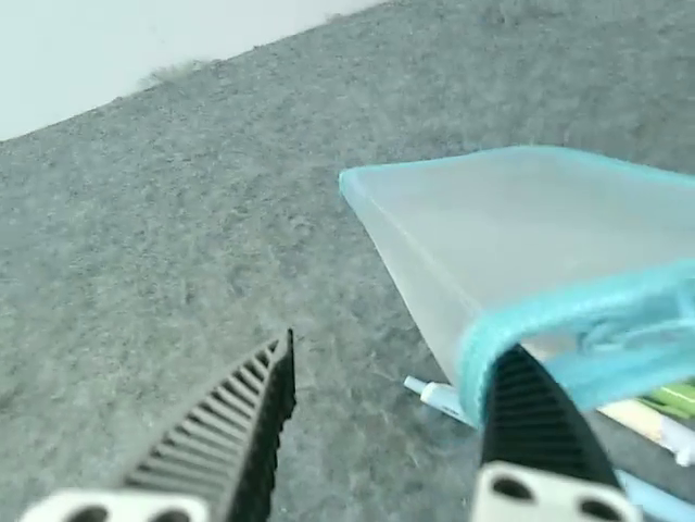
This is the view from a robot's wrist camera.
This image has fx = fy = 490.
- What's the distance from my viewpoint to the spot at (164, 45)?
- 350 millimeters
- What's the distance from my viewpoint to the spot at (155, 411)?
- 230 millimeters
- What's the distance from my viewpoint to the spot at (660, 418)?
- 189 millimeters
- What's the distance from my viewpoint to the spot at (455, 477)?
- 198 millimeters
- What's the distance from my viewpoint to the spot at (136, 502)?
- 72 millimeters
